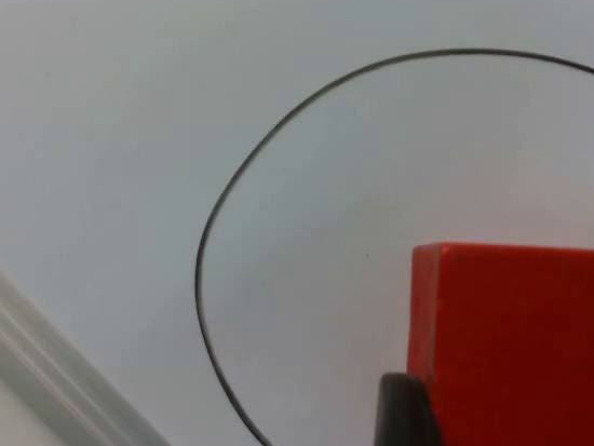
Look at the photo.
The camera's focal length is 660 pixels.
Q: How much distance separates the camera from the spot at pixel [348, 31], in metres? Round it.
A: It's roughly 0.16 metres from the lens.
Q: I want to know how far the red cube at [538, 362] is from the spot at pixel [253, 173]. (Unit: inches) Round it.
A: Estimated: 3 inches.
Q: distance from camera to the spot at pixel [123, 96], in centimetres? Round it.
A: Its depth is about 17 centimetres.
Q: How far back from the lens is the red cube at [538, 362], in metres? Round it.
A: Maybe 0.10 metres.
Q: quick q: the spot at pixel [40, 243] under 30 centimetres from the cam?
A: Yep
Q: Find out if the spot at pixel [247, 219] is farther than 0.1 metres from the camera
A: Yep
